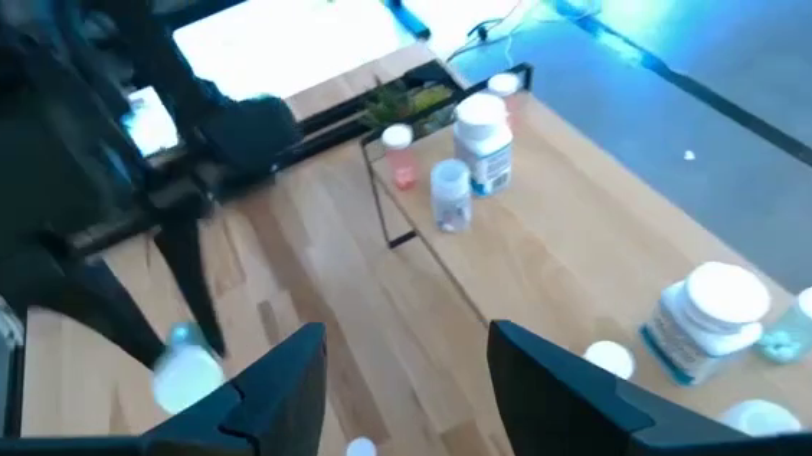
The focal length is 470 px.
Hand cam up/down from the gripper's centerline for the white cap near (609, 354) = down
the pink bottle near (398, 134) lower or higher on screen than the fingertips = higher
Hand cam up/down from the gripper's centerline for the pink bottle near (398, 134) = up
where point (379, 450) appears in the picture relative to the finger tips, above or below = below
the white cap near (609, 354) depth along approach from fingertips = 0.143 metres
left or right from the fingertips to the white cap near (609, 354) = right
